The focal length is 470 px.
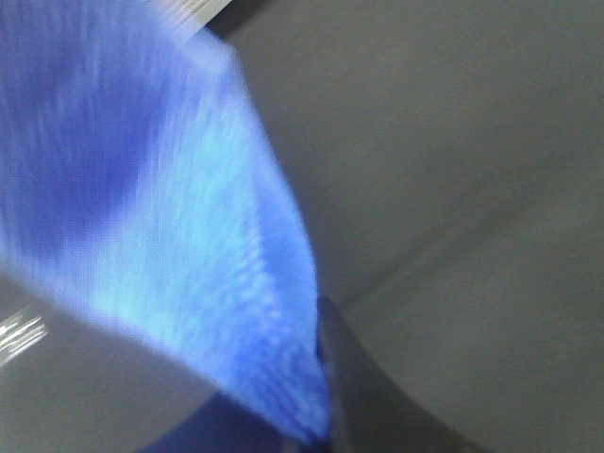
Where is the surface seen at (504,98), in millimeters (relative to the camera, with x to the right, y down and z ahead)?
(225, -124, 529)

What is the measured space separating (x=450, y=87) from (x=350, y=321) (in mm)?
286

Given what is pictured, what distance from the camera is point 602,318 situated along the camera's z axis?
0.448 meters

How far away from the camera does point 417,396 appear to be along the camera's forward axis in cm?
43.0

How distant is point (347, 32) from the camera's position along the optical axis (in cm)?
57.0

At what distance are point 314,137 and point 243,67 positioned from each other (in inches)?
5.02

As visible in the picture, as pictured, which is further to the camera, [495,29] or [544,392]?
[495,29]

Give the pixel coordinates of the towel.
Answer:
(169, 208)

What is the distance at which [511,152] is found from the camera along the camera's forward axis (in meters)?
0.507

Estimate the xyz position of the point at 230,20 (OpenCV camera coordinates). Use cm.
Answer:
(-8.8, -23.4, 58.6)

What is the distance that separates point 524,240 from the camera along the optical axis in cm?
47.5

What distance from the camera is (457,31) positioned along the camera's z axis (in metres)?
0.563

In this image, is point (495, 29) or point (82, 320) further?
point (495, 29)

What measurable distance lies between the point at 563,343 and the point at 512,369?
0.179 feet

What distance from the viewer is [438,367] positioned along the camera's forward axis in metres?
0.438

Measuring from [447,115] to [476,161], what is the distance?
0.202 feet

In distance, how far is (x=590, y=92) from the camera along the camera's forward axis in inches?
20.72
